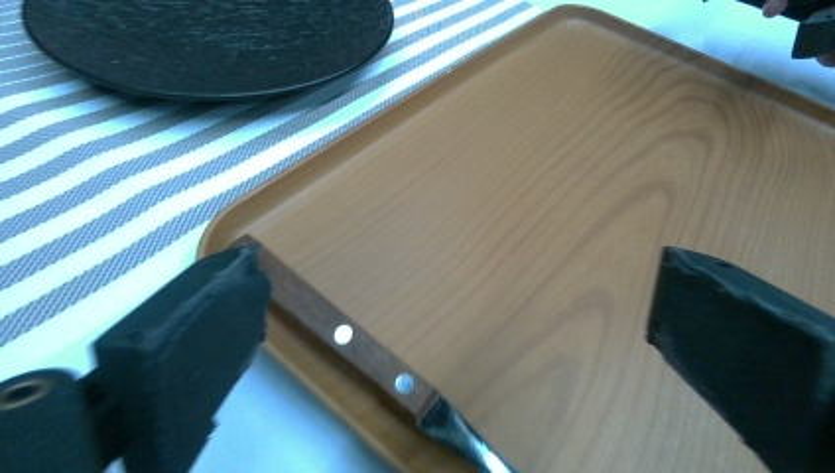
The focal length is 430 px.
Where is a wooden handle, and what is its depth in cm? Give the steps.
Location: (300, 300)
Opposite edges: (319, 340), (342, 313)
Apparent span = √((342 - 319)² + (340 - 313)²) = 35 px
Real span ≈ 1.2 cm
Depth = focal length · real span / apparent span = 430 · 1.2 / 35 = 14.7 cm
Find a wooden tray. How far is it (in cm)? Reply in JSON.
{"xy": [479, 221], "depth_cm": 20.4}
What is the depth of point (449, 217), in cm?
20.2
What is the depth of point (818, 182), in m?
0.261
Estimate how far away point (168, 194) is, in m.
0.193
